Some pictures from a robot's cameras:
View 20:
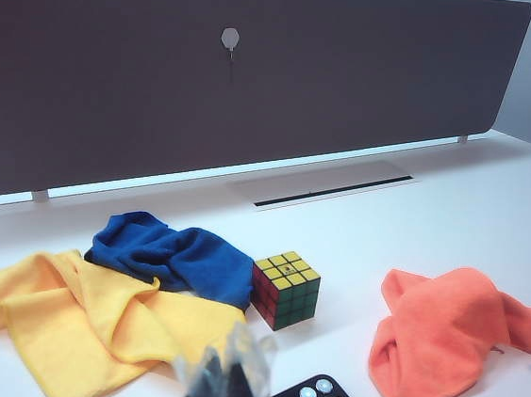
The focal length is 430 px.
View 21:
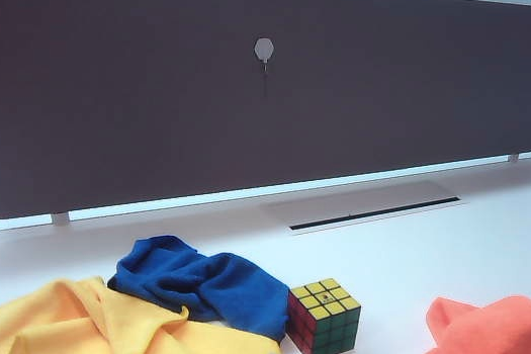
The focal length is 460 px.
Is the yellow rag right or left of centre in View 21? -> left
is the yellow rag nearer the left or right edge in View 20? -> left
